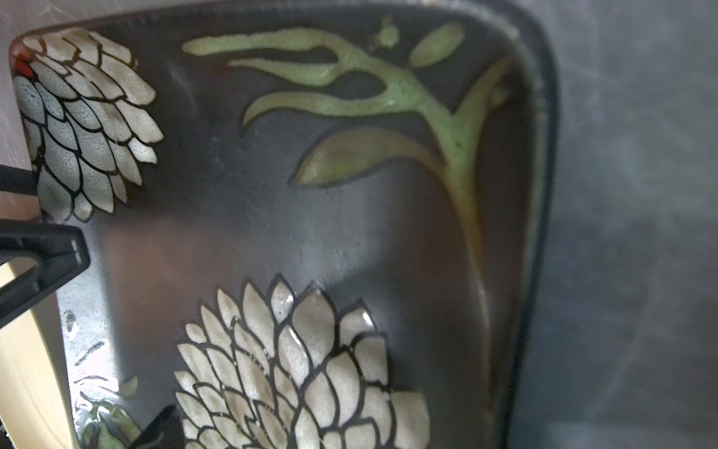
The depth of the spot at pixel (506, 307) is 86 millimeters.
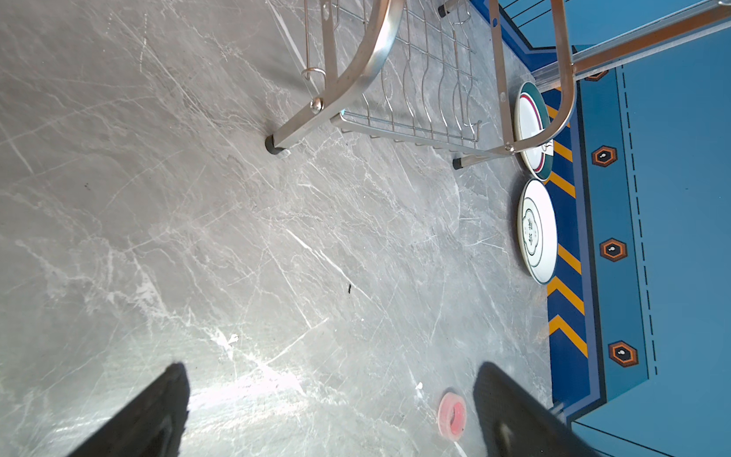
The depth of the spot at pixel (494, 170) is 565 millimeters.
